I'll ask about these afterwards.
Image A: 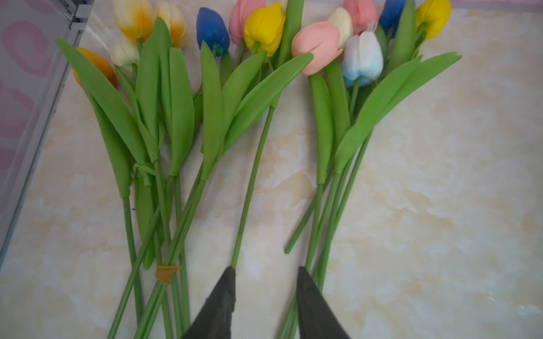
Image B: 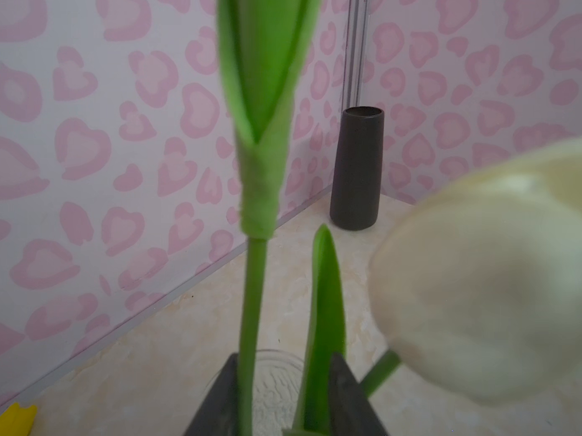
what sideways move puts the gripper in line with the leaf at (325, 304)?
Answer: Right 1.5 centimetres.
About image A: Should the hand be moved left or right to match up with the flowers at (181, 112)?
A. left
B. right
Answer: A.
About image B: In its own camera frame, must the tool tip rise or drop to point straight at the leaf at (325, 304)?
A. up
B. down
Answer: A.
